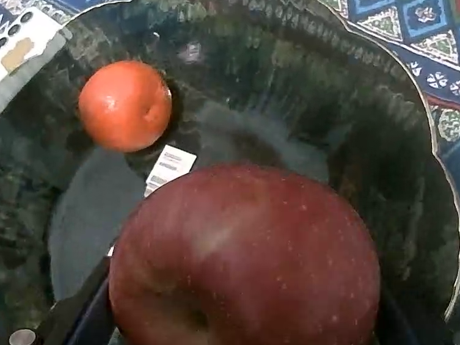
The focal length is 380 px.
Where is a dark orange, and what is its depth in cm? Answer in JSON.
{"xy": [125, 101], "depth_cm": 17.1}
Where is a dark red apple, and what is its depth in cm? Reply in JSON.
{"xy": [244, 272], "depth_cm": 6.9}
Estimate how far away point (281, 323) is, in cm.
6.7
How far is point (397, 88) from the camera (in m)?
0.126
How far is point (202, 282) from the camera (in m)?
0.072
